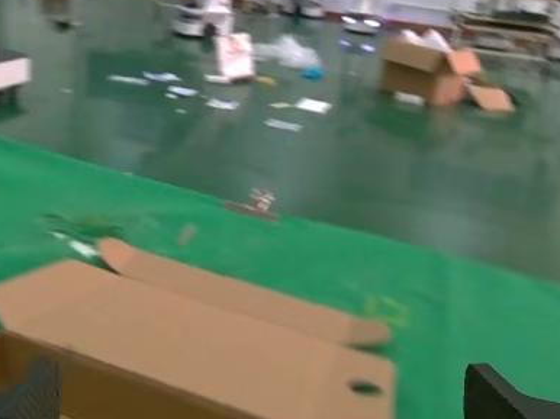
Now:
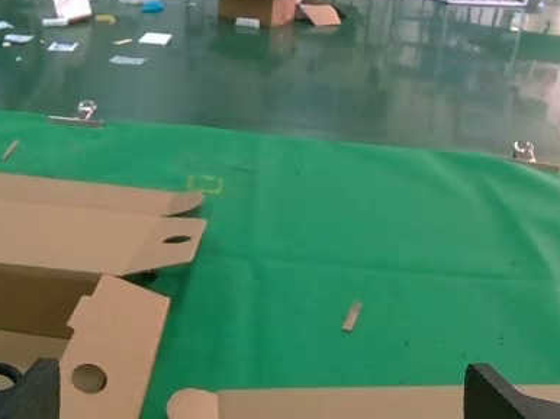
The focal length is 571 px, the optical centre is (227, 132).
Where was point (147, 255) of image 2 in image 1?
[334, 406]
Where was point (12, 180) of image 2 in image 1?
[188, 272]
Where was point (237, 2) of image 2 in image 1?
[400, 76]
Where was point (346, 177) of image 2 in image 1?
[554, 330]
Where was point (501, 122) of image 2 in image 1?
out of view
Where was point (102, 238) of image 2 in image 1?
[282, 368]
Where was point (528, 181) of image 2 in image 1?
out of view
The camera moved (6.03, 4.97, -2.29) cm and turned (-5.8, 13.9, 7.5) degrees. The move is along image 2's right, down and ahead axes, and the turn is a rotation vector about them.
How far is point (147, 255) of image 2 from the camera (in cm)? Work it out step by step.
Same point in image 1: (334, 406)
Lens distortion: small
Corrected for the turn = (334, 406) rotated by (5.8, -13.9, -7.5) degrees = (222, 327)
Shift in x = 222 - 147 = 75 px
Pixels from centre = 222 - 227 = -5 px
Depth = (focal length * move right - pixels from centre * move ahead) / shift = (571 * 6.03 - (-5) * (-2.29)) / 75 = (3443.13 - 11.45) / 75 = 3431.68 / 75 = 45.8 cm
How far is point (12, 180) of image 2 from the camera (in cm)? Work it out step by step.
Same point in image 1: (188, 272)
Lens distortion: small
Corrected for the turn = (188, 272) rotated by (5.8, -13.9, -7.5) degrees = (62, 230)
Shift in x = 62 - 12 = 50 px
Pixels from centre = 62 - 227 = -165 px
Depth = (focal length * move right - pixels from centre * move ahead) / shift = (571 * 6.03 - (-165) * (-2.29)) / 50 = (3443.13 - 377.85) / 50 = 3065.28 / 50 = 61.3 cm
